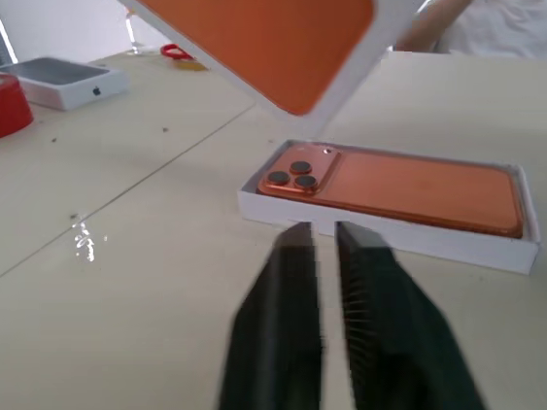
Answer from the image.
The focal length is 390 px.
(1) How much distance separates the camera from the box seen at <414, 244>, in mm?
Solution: 220
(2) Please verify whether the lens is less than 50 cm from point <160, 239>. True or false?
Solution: true
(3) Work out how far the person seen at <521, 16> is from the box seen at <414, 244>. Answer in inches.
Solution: 35
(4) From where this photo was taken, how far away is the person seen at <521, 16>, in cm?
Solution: 82
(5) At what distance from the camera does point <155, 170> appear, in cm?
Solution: 33
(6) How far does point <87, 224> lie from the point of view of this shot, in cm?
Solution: 26
